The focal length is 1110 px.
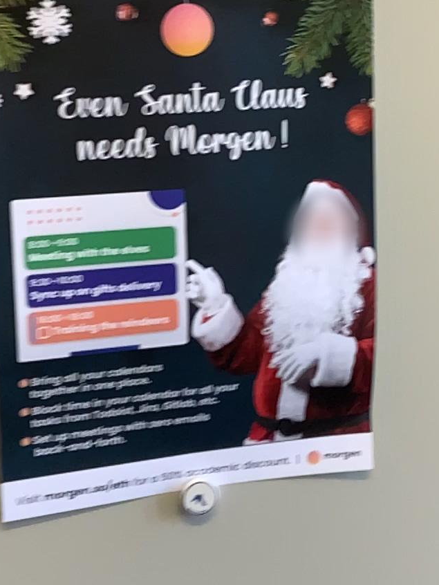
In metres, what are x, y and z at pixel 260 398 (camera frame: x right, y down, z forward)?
(0.03, 0.08, 0.89)

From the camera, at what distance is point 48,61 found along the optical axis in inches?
30.5

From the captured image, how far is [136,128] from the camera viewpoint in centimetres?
80

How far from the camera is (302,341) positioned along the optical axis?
0.87 meters

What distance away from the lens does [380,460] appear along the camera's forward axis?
943mm

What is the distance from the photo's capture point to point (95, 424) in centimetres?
86

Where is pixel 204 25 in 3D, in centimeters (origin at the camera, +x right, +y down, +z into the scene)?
(-1, -20, 79)

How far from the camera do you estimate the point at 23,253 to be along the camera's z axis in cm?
80

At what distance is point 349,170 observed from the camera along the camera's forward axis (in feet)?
2.81

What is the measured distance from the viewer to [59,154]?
79 centimetres

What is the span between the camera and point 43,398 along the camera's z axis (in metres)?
0.84
